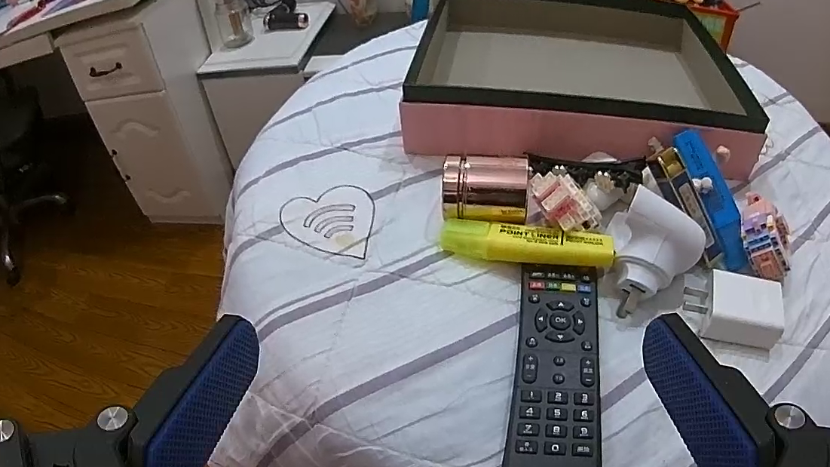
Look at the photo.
1. Working leftmost-first in the camera view, which should be grasped before the other, the white charger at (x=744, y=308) or the black remote control?
a. the white charger
b. the black remote control
b.
2. If this photo were flipped top-to-bottom, on which side of centre would the white charger be: right or left?
a. right
b. left
a.
3. Which side of centre, left or right, is the only one the black remote control is present in?
a. left
b. right
b.
4. If a loop walks image rows from top to bottom, which of the rose-gold cylinder at (x=488, y=189) or the black remote control does it hit last?
a. the black remote control
b. the rose-gold cylinder
a.
5. In a nearest-first ordering of the rose-gold cylinder at (x=488, y=189) and the black remote control by distance from the camera, would placing the black remote control second be correct or wrong?
a. correct
b. wrong
b.
6. If a radar at the camera scanned the scene, which of the black remote control or the rose-gold cylinder at (x=488, y=189) would give the shorter echo delay?
a. the black remote control
b. the rose-gold cylinder
a.
